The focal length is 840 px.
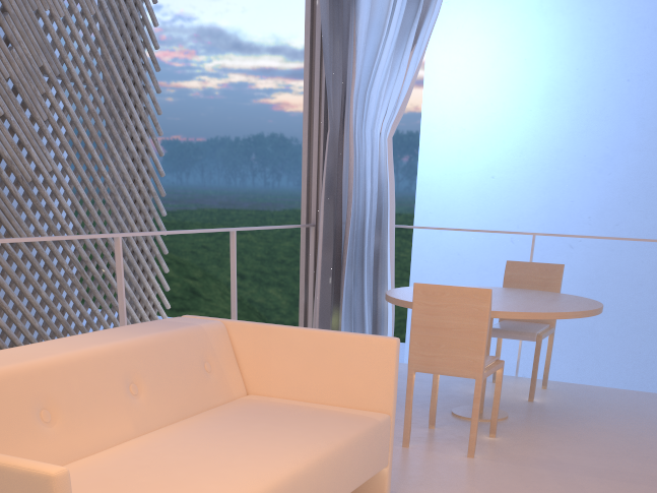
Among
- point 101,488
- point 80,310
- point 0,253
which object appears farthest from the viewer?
point 80,310

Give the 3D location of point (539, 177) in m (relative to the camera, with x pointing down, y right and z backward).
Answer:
(-0.62, 2.10, -9.13)

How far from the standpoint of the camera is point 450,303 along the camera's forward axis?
6.83 ft

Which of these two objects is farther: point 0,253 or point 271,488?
point 0,253

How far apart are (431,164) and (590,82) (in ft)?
5.48

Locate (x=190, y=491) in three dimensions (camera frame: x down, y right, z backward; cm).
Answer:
(32, -19, -114)

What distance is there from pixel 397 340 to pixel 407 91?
1.62m

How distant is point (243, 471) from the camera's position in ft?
4.06

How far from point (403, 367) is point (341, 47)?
1062mm

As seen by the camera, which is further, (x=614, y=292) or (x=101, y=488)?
(x=614, y=292)

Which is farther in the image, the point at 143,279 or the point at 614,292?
the point at 614,292

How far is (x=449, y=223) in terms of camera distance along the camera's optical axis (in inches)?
375

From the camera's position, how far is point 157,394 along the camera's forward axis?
1.53 meters

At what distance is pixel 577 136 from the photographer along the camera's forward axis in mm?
8988

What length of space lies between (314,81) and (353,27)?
21 cm

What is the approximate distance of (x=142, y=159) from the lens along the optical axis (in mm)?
5610

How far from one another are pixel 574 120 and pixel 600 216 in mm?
912

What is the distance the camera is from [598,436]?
2318mm

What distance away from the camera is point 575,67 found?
9000 millimetres

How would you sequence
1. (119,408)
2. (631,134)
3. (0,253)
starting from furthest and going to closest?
(631,134)
(0,253)
(119,408)

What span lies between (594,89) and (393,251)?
20.7 feet

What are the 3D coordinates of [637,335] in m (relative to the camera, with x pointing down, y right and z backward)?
(0.87, 3.13, -8.73)

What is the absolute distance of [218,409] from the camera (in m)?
1.63
